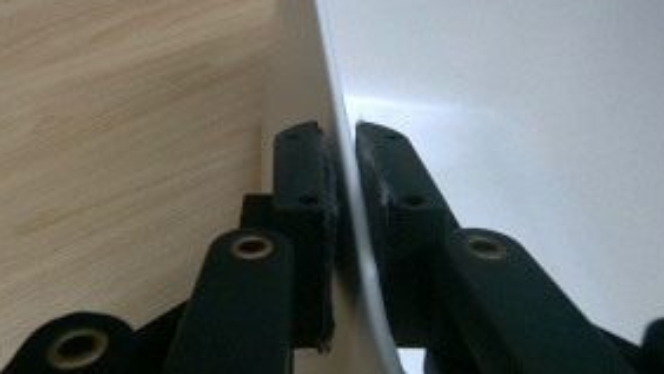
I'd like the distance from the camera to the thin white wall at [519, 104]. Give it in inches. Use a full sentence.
The thin white wall at [519, 104] has a depth from the camera of 12.4 in.

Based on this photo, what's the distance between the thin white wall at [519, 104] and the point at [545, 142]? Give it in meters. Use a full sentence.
Between the thin white wall at [519, 104] and the point at [545, 142], the distance is 0.027 m.

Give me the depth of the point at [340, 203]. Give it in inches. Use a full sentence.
From where the picture was taken, the point at [340, 203] is about 3.6 in away.

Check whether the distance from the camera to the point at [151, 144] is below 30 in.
yes

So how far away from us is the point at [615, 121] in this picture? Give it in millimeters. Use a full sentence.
The range from the camera to the point at [615, 121] is 274 mm.

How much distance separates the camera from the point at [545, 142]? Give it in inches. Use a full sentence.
The point at [545, 142] lies at roughly 12.0 in from the camera.

